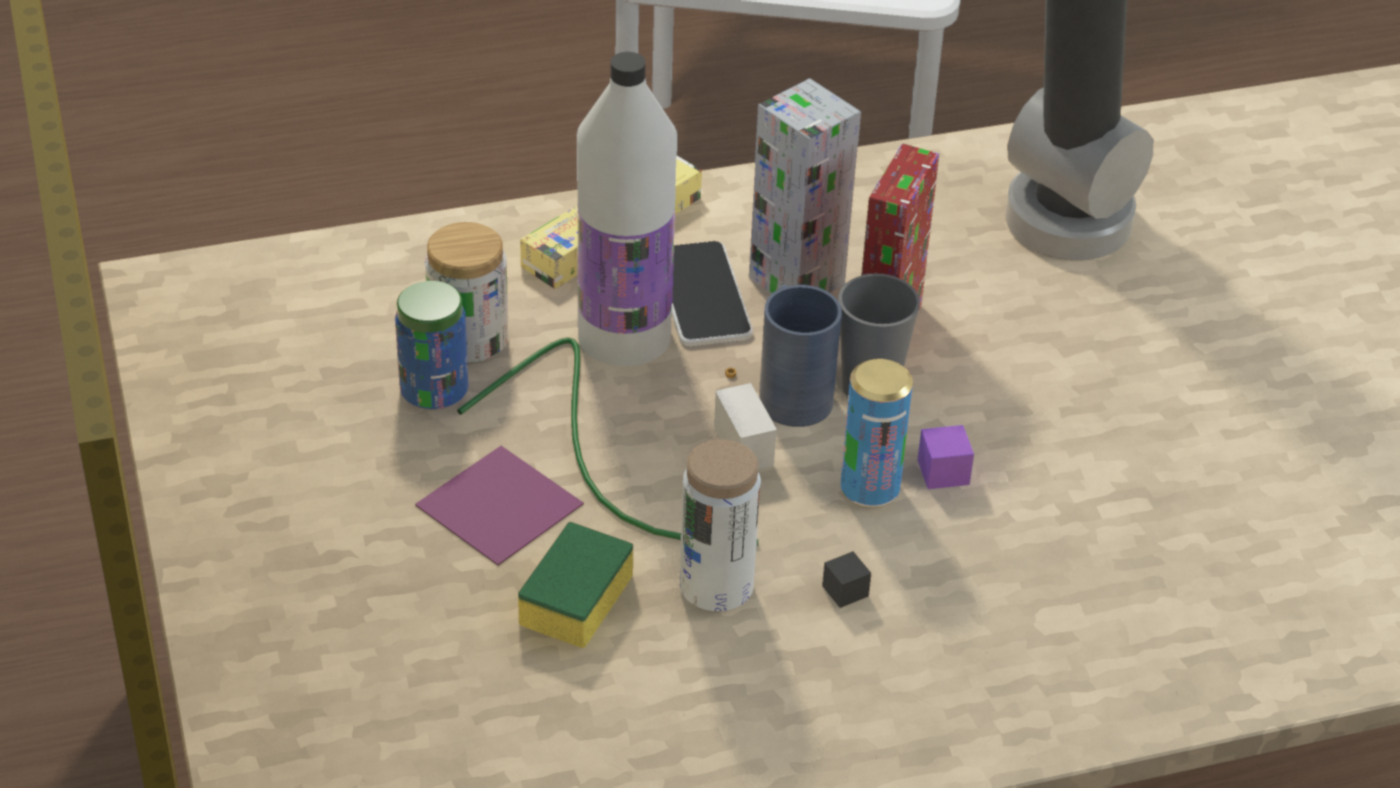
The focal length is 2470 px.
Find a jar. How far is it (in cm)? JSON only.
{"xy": [719, 525], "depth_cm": 199.6}
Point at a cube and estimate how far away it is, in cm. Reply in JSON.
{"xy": [945, 457], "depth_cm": 216.4}
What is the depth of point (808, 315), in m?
2.24
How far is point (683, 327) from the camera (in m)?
2.33
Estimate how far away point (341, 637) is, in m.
2.04
